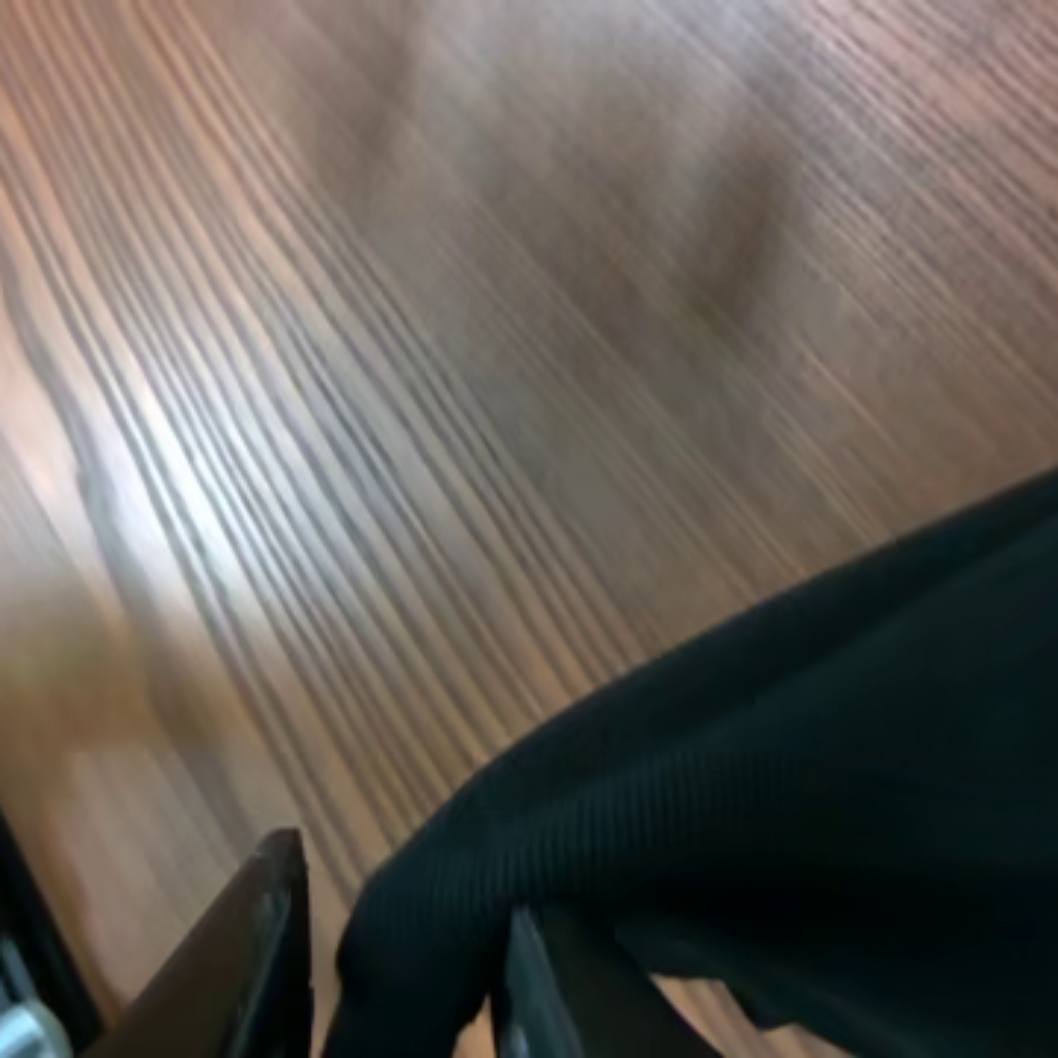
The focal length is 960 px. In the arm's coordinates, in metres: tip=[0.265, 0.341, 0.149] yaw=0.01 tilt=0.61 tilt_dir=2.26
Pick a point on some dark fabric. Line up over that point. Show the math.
Dark fabric: at (1024, 897)
Spot straight below the gripper: (674, 687)
Offset right in the image ≈ 0.067 m
Offset up in the image ≈ -0.024 m
Image right, in the arm's axes = (cos(yaw), sin(yaw)) = (cos(0.01), sin(0.01)) = (1.000, 0.010)
Image up, in the arm's axes = (-sin(yaw), cos(yaw)) = (-0.010, 1.000)
Move = offset right × image right + offset up × image up = 0.067 × (1.000, 0.010) + (-0.024) × (-0.010, 1.000) = (0.067, -0.023) m
New position = tip + move = (0.265, 0.341) + (0.067, -0.023) = (0.332, 0.318) m
Length of the move = √(0.067² + (-0.023)²) = 0.071 m
Already lined up (within 0.02 m)? 0.071 ≥ 0.02, so no
